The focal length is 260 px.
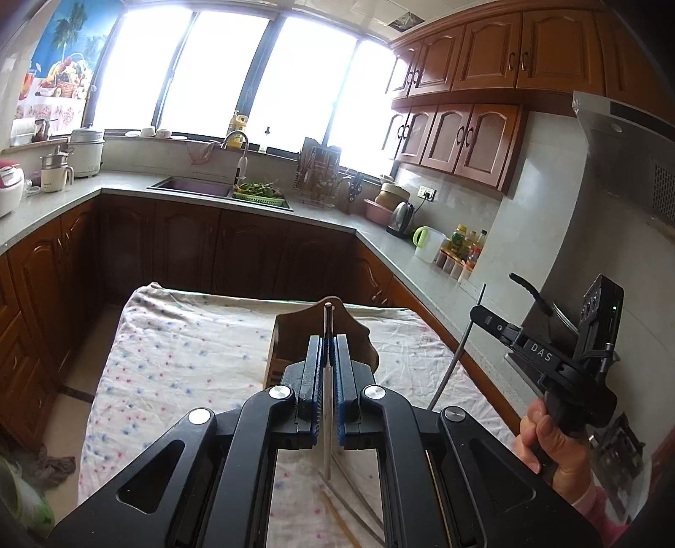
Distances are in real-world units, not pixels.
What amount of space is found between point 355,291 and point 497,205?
903mm

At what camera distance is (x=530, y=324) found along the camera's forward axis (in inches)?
28.80

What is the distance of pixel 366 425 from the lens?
0.223 ft

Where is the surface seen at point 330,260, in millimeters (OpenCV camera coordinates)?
(30, -89, 1456)

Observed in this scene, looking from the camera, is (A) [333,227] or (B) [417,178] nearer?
(A) [333,227]

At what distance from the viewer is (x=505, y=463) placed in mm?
42

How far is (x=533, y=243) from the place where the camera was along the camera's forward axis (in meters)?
0.727

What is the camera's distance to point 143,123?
1.352m

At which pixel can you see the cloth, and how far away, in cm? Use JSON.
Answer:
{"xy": [185, 337], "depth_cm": 43.3}

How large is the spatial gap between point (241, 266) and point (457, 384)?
1.171 m

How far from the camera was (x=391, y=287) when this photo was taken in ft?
3.395

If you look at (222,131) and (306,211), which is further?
(222,131)

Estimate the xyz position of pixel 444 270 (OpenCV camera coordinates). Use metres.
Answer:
(0.597, -0.031, 1.199)

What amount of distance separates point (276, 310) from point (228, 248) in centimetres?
81.6

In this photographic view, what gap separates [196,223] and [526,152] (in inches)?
60.66

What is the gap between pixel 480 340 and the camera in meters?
0.647

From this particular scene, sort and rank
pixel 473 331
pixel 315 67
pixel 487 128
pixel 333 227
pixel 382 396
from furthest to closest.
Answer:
pixel 315 67 → pixel 333 227 → pixel 487 128 → pixel 473 331 → pixel 382 396

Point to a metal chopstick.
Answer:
(327, 405)

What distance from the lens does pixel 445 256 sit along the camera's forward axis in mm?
1205
